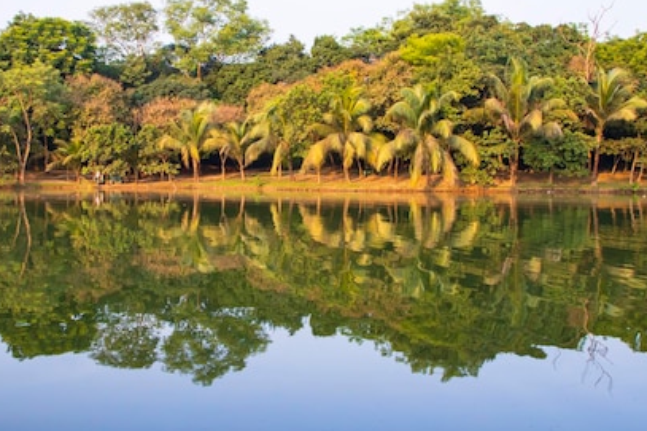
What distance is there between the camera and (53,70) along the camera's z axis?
3095cm

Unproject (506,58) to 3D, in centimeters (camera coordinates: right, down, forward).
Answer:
(707, -611, 2978)

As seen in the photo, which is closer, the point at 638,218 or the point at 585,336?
the point at 585,336

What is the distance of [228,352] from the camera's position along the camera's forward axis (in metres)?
6.84

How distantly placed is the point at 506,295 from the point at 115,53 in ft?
125

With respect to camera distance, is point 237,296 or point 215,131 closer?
point 237,296

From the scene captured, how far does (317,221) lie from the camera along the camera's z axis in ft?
59.1

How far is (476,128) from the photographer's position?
1183 inches

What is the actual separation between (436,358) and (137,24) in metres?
39.3

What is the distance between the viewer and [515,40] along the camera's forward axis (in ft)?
101

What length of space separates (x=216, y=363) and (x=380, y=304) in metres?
2.72

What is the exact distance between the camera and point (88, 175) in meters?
32.1

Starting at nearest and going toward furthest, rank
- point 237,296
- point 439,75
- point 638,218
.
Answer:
1. point 237,296
2. point 638,218
3. point 439,75

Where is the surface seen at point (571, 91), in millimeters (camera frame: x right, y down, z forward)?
(8991, -4519, 28122)

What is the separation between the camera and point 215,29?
41.1 meters

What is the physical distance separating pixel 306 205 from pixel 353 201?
2.48 meters

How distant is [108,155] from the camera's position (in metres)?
30.2

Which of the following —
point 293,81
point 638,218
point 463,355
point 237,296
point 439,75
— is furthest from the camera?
point 293,81

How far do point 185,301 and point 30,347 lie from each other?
7.49 ft

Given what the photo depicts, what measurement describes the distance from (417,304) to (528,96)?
2013cm

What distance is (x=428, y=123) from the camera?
1077 inches

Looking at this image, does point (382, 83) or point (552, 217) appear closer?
point (552, 217)

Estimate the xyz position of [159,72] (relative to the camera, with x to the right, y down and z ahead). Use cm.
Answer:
(-875, -765, 3986)
